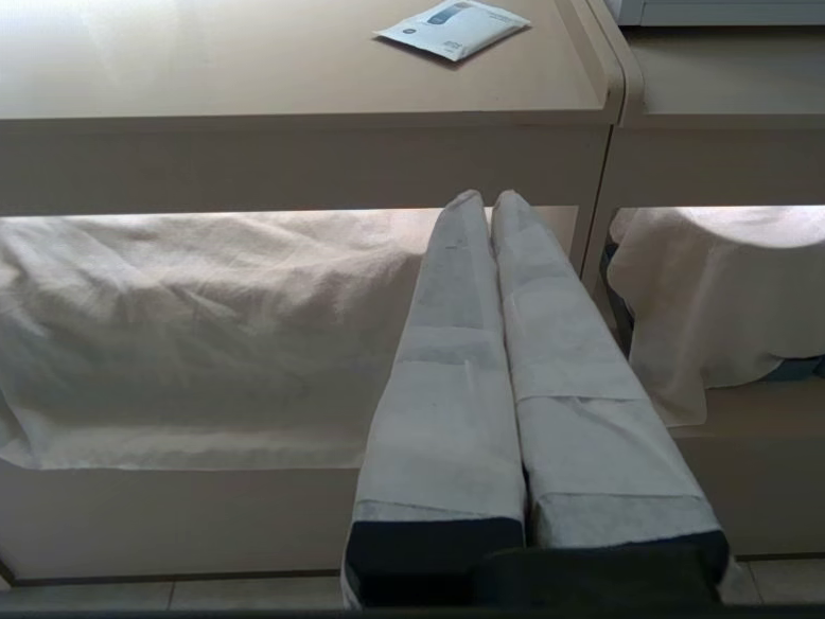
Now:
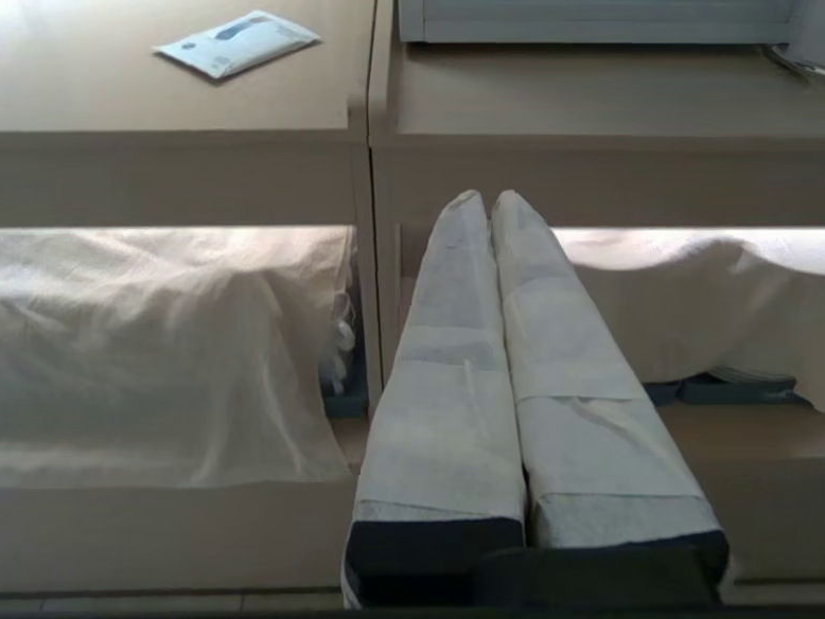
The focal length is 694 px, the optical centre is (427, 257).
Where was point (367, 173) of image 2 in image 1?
[605, 153]
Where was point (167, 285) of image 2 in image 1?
[336, 269]
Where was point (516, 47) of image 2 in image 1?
[720, 30]
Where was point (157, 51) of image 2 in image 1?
[379, 36]
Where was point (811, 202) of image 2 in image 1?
out of view
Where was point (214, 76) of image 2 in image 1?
[452, 60]
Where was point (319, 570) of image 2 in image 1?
hidden
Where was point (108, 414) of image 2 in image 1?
[273, 397]
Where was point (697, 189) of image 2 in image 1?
out of view
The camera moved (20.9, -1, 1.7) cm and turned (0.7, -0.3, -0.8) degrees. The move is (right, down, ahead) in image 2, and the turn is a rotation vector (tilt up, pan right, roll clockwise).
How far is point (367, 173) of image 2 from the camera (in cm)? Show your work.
Match in image 1: (605, 153)
Lens distortion: small
With the camera's turn undone = (605, 153) rotated by (-0.7, 0.3, 0.8) degrees = (610, 164)
Disparity in x = 610 − 367 = 243 px
Pixels from centre = 610 − 427 = 183 px
Depth = (focal length × move right − pixels from centre × move ahead) ÷ disparity = (694 × 20.9 − 183 × 1.7) ÷ 243 = (14504.6 − 311.1) ÷ 243 = 14193.5 ÷ 243 = 58.4 cm
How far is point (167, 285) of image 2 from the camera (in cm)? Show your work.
Match in image 1: (336, 269)
Lens distortion: small
With the camera's turn undone = (336, 269) rotated by (-0.7, 0.3, 0.8) degrees = (339, 276)
Disparity in x = 339 − 167 = 172 px
Pixels from centre = 339 − 427 = -88 px
Depth = (focal length × move right − pixels from centre × move ahead) ÷ disparity = (694 × 20.9 − (-88) × 1.7) ÷ 172 = (14504.6 − (-149.6)) ÷ 172 = 14654.2 ÷ 172 = 85.2 cm
